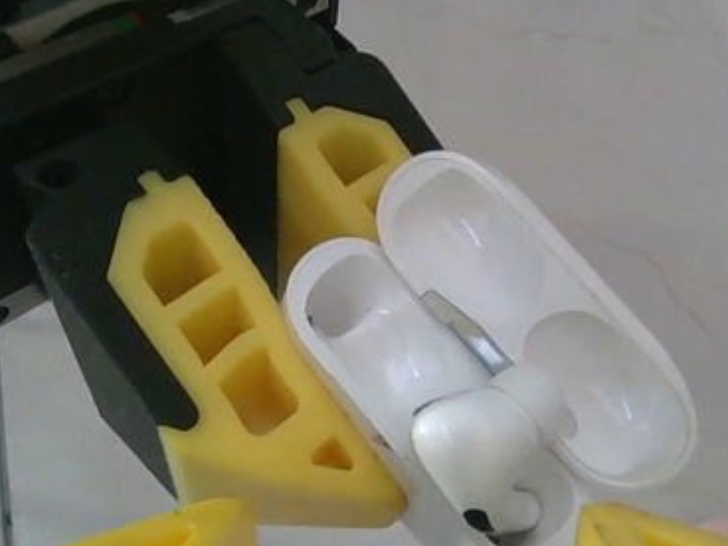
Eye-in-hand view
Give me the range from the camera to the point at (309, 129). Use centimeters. ~13.6 cm
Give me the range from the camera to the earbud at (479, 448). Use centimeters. ~10.1 cm
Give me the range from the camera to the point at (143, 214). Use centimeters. ~12.3 cm
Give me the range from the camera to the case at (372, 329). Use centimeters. ~11.6 cm
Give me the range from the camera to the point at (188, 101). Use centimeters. ~14.7 cm
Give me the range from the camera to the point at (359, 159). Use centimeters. ~14.0 cm
